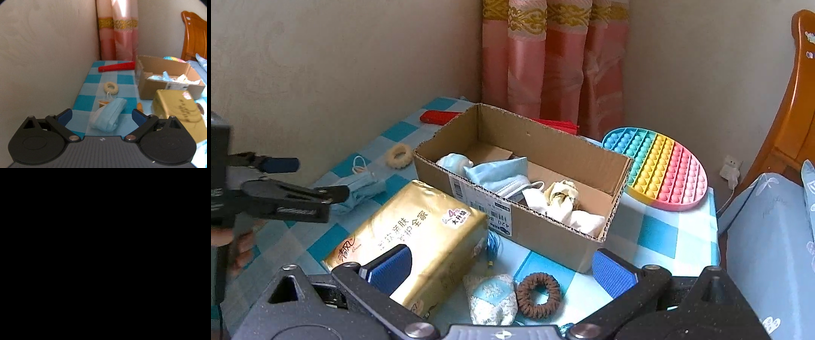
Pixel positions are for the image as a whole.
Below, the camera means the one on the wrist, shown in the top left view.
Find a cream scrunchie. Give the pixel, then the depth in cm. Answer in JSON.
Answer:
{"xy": [111, 87], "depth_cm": 28.4}

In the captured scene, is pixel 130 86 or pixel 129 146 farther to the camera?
pixel 130 86

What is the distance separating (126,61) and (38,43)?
0.382 metres

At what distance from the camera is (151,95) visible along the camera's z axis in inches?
8.70

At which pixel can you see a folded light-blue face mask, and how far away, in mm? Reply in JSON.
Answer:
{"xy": [109, 116], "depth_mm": 170}

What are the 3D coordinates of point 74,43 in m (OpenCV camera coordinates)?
(-0.076, -0.117, 0.233)

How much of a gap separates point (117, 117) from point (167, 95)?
11.0 centimetres

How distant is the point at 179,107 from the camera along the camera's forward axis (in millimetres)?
132

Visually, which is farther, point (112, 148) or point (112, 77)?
point (112, 77)

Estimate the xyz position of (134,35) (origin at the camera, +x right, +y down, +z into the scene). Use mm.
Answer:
(191, -307, 496)

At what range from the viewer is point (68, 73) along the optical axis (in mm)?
217

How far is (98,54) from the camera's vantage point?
1.741 feet

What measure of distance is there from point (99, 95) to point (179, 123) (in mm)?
218

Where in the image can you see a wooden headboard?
(194, 36)

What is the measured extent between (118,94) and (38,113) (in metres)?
0.206

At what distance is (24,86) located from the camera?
0.307ft

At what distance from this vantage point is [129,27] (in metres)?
0.380

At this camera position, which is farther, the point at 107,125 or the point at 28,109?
the point at 107,125

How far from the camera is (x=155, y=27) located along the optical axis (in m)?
0.800

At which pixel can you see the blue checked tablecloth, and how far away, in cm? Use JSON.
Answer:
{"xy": [124, 79], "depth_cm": 32.0}

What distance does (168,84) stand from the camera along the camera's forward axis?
0.622ft
